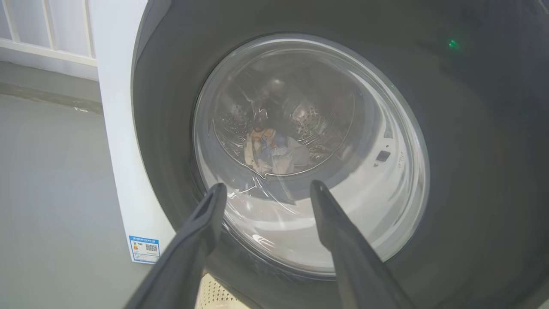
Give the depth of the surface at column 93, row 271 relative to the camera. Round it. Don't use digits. nineteen inches
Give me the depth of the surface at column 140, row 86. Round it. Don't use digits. eleven inches
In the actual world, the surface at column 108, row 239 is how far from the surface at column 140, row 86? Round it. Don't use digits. twenty inches
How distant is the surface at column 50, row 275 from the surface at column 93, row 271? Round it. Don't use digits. four inches
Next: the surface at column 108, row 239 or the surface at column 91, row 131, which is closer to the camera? the surface at column 108, row 239
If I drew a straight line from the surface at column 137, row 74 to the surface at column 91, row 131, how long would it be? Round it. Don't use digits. twenty-seven inches
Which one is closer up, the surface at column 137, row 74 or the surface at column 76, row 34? the surface at column 137, row 74
